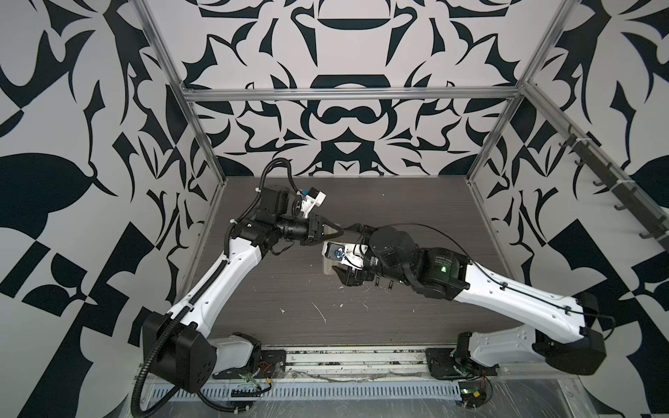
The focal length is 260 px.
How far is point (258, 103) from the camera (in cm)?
99.8
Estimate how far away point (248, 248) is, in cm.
51.8
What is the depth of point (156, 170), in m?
0.84
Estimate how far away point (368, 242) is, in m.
0.47
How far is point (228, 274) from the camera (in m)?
0.48
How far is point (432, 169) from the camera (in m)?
1.25
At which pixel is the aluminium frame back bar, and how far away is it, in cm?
(193, 95), 94.2 cm
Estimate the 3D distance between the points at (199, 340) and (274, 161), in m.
0.36
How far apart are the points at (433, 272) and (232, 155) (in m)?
1.03
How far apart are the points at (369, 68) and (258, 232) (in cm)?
69.0
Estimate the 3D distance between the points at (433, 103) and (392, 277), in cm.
76.7
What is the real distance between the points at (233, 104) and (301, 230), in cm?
64.1
